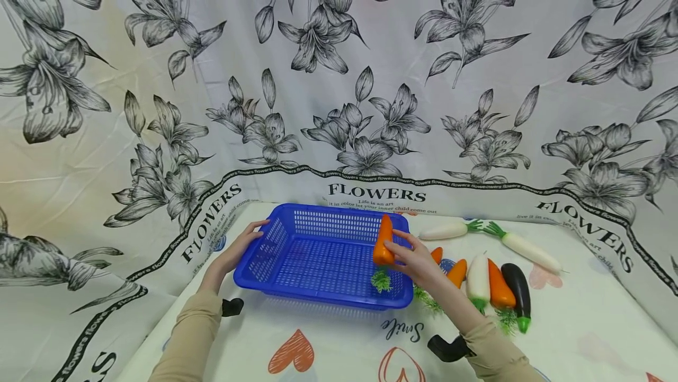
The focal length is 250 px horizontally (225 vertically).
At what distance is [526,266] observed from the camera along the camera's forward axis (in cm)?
62.3

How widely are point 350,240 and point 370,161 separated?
0.816 feet

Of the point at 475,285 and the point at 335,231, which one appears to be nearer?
the point at 475,285

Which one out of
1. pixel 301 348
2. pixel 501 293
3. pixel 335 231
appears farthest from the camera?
pixel 335 231

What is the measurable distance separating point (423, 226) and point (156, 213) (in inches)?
25.63

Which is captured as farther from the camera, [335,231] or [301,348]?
[335,231]

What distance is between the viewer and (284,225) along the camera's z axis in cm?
67.0

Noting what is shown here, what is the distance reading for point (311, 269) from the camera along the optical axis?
605 millimetres

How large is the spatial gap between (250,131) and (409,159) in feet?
1.443

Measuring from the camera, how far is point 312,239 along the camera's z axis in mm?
687

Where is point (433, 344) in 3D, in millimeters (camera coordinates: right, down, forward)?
(134, 259, 379)

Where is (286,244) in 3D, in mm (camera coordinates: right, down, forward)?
(-160, 159, 666)

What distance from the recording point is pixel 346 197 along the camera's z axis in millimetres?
802

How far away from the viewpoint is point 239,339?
48.1 centimetres

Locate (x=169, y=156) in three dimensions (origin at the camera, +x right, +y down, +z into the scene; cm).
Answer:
(-38.7, -8.4, 54.6)

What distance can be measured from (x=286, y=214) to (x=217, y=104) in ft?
1.150

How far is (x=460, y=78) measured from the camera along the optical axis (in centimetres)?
52.7

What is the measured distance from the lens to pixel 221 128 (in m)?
0.654

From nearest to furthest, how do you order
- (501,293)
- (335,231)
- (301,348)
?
(301,348) < (501,293) < (335,231)

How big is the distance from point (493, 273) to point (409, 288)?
258 mm

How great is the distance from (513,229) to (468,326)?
490 millimetres

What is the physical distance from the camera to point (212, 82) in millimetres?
589

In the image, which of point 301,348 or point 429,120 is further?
point 429,120
